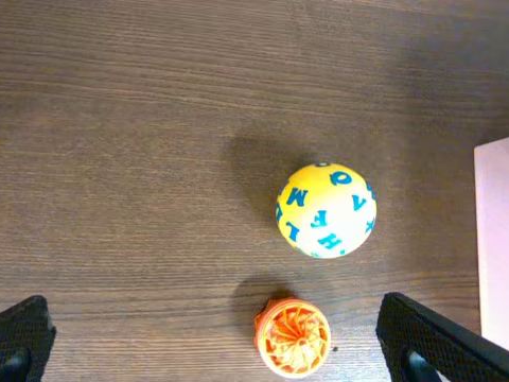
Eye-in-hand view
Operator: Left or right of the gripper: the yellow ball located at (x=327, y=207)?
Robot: right
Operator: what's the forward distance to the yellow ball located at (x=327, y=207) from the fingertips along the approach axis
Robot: 115 mm
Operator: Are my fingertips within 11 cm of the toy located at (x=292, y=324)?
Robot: no
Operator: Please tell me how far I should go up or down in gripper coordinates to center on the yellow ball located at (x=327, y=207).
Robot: 29 mm down
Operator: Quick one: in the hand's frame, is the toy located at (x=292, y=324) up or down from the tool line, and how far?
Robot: 114 mm down
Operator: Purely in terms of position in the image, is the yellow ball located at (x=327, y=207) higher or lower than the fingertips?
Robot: higher
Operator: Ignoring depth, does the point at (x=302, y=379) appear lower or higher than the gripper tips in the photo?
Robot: lower
